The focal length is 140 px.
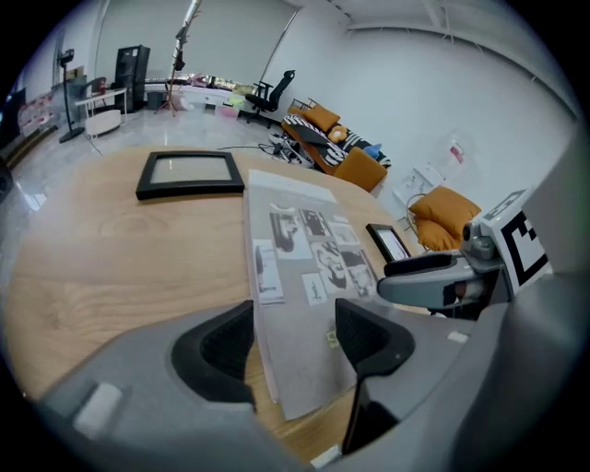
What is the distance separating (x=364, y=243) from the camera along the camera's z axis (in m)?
0.284

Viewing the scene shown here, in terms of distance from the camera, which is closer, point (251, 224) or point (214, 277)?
point (214, 277)

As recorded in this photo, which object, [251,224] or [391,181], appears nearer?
[251,224]

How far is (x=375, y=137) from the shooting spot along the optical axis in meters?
1.375

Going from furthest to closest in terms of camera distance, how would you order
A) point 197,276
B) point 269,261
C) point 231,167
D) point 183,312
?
point 231,167 > point 269,261 > point 197,276 > point 183,312

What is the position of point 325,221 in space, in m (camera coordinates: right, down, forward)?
(0.061, -0.028, 0.266)

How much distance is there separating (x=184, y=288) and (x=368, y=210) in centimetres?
46.9

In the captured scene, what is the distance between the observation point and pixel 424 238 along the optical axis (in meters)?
0.611

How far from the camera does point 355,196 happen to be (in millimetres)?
430

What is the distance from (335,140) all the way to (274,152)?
934 mm

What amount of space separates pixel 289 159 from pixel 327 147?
1.431 ft

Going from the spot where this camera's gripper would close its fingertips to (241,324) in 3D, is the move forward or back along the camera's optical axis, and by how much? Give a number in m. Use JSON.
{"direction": "back", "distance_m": 0.043}

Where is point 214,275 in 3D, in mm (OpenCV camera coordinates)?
(-81, 40, 128)

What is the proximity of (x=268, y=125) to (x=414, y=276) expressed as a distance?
9.834ft

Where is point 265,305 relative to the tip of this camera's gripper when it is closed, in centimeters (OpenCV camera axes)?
(-3.6, 1.5, 1.7)

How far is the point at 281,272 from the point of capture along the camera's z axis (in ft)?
0.488

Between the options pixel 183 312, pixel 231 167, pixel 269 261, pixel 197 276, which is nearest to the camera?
pixel 183 312

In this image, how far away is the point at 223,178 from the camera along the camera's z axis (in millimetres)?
201

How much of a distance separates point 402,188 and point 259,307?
146.6cm

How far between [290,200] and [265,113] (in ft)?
10.707

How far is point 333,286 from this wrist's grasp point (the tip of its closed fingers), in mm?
85

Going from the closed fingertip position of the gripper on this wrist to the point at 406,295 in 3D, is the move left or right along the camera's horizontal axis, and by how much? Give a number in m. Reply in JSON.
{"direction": "right", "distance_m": 0.095}

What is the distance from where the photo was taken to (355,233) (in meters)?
0.291

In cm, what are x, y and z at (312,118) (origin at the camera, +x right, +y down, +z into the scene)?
(27.9, -185.7, 180.7)

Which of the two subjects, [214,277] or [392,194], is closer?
[214,277]

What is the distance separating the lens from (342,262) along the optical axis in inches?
8.59

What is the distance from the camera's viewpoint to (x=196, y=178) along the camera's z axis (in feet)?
0.575
